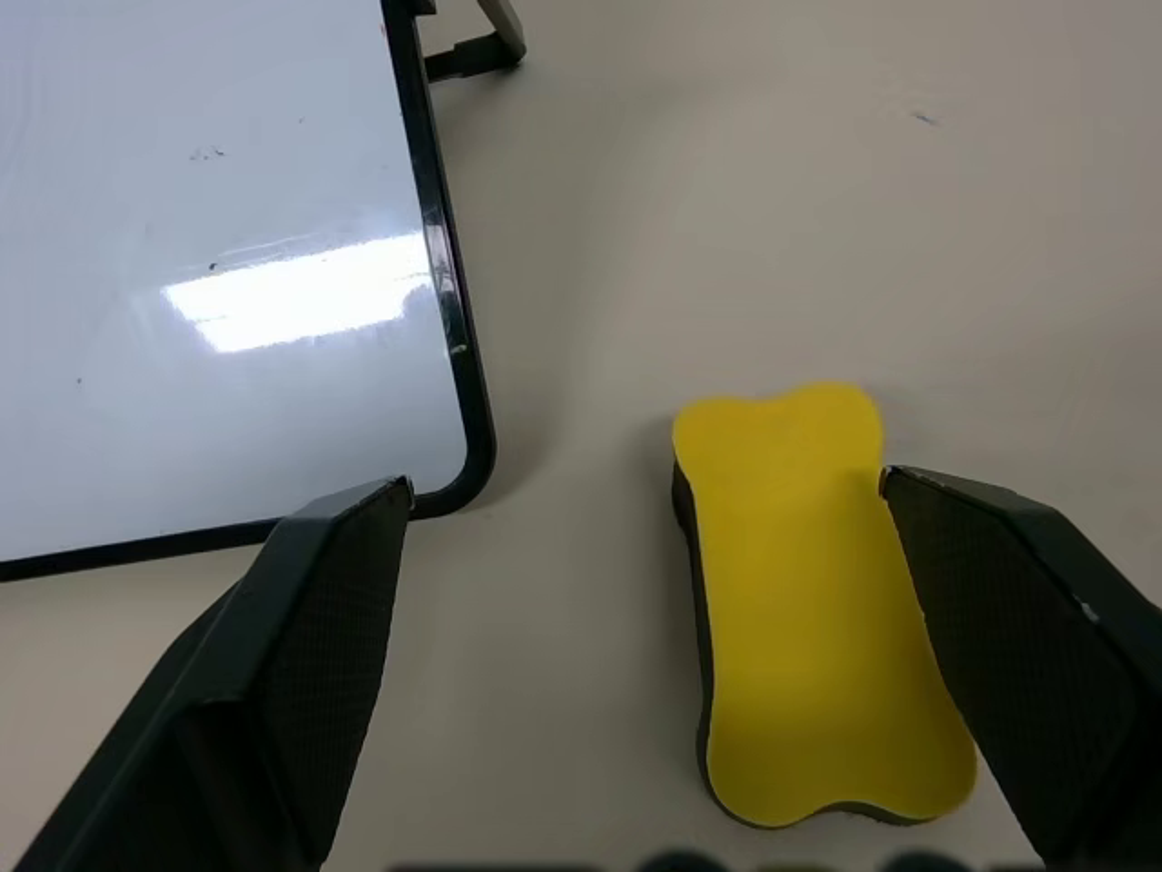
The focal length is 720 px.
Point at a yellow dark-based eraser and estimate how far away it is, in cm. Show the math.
Pixel: (828, 713)
Opposite edges: (801, 389), (842, 809)
Span in the image = √((842 - 801)² + (809 - 389)²) = 422 px
Real span ≈ 6.1 cm
Depth = focal length · real span / span in the image = 720 · 6.1 / 422 = 10.4 cm
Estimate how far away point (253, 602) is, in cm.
6.6
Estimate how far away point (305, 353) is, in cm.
12.1
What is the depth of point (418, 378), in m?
0.12
